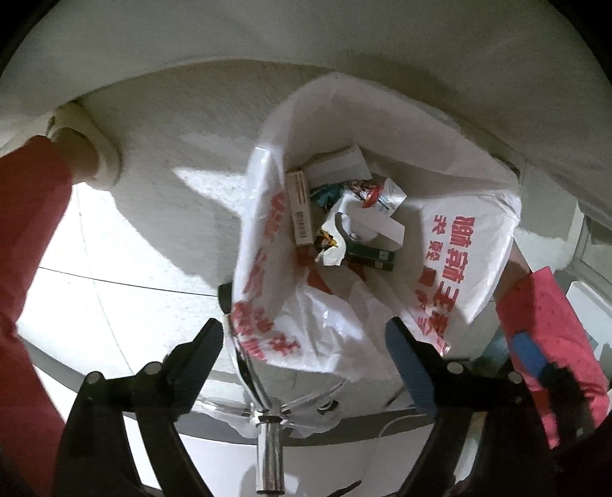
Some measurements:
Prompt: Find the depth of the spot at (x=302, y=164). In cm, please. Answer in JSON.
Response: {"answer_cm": 31.0}

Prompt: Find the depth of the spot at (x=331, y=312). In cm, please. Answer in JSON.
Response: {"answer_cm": 22.8}

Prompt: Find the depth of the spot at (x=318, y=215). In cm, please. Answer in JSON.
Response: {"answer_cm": 34.2}

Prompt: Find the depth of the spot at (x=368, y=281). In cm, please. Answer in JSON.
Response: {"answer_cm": 33.4}

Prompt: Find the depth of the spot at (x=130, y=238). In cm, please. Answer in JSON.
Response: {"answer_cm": 35.9}

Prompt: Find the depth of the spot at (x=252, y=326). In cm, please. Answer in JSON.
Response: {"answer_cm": 18.4}

